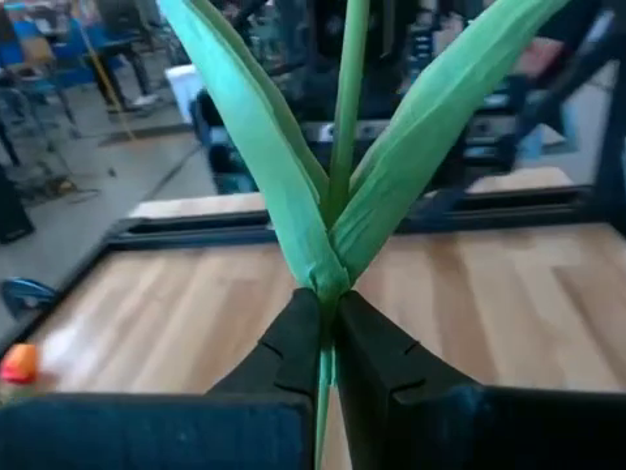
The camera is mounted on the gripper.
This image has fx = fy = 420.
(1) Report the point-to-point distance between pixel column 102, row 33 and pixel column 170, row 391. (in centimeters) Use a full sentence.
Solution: From pixel column 102, row 33 to pixel column 170, row 391 it is 568.4 centimeters.
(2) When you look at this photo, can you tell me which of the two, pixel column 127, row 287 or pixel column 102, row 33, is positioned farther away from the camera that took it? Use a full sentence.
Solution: Between pixel column 102, row 33 and pixel column 127, row 287, the one that lies farther from the camera is pixel column 102, row 33.
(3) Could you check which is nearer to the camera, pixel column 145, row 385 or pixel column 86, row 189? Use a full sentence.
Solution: Of pixel column 145, row 385 and pixel column 86, row 189, the one in front from the camera's view is pixel column 145, row 385.
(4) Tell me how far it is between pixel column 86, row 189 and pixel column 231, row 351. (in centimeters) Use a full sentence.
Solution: The actual distance between pixel column 86, row 189 and pixel column 231, row 351 is close to 376.4 centimeters.
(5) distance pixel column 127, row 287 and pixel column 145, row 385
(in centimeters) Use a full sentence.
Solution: The real-world distance between pixel column 127, row 287 and pixel column 145, row 385 is approximately 20.5 centimeters.
